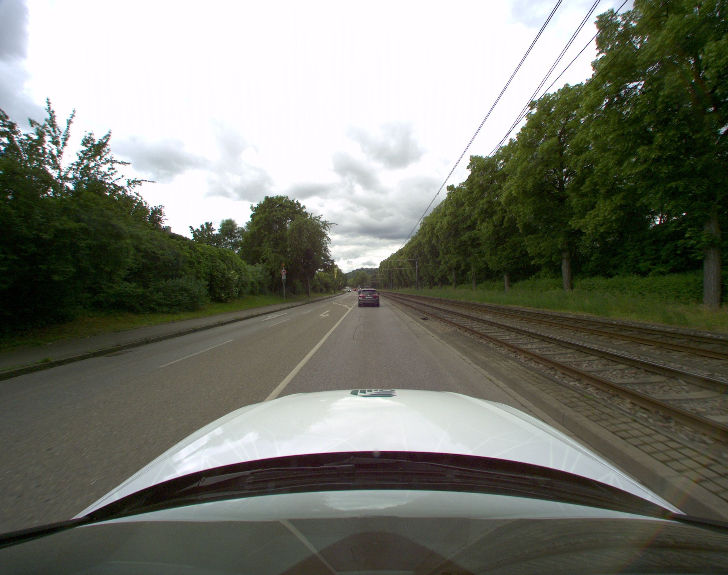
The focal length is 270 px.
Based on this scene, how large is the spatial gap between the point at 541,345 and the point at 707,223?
10.1 meters

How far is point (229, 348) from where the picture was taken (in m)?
7.33

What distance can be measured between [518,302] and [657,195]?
888cm

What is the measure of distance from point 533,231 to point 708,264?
13896 mm

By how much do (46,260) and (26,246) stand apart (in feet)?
1.83

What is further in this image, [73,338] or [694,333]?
[73,338]

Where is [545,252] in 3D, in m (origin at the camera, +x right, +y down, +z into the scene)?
(12.81, -2.37, 19.73)

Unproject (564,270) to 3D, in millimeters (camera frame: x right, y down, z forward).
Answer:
(13484, -1023, 18775)

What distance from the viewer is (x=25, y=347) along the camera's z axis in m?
7.85

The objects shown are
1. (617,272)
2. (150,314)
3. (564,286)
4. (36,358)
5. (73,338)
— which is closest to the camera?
(36,358)

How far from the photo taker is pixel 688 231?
10.7 metres

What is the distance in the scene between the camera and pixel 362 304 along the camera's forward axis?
22325 mm

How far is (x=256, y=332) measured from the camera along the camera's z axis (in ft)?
32.8

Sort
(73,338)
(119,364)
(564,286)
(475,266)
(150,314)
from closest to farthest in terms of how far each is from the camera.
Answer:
(119,364) < (73,338) < (150,314) < (564,286) < (475,266)

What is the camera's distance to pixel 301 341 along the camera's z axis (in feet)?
25.9

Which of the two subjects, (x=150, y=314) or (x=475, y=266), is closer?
(x=150, y=314)

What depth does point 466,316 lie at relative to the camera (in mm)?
13931

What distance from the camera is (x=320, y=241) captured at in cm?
3592

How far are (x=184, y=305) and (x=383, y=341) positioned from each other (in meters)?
13.9

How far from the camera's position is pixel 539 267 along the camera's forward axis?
87.0 ft

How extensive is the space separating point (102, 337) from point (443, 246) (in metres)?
38.5

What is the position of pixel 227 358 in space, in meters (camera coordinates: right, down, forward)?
(-3.22, 1.62, 6.19)

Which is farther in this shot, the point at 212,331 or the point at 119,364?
the point at 212,331
